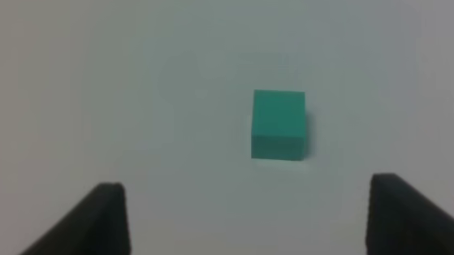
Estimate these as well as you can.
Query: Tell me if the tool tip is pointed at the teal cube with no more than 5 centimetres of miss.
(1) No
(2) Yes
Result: (1) No
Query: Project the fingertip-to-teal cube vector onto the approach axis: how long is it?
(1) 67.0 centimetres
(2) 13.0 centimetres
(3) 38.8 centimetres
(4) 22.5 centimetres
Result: (4) 22.5 centimetres
